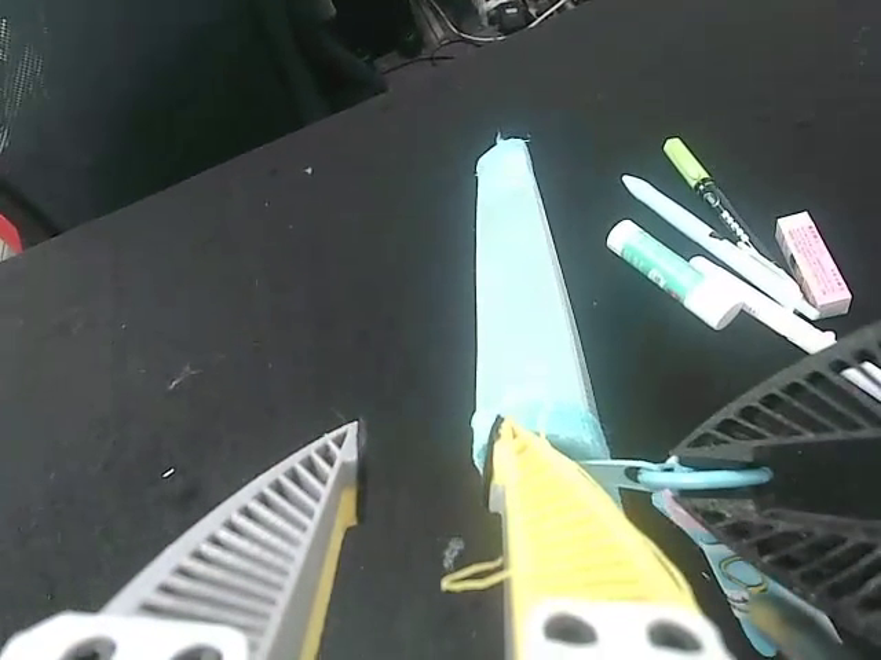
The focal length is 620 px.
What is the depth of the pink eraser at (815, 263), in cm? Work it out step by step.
True size ≈ 1.9 cm
Edges: (795, 274), (830, 256)
Apparent size = √((830 − 795)² + (274 − 256)²) = 39 px
Distance from the camera = focal length × true size / apparent size = 620 × 1.9 / 39 = 30.2 cm
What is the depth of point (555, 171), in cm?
43.2
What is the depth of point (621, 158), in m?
0.420
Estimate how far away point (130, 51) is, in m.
0.623
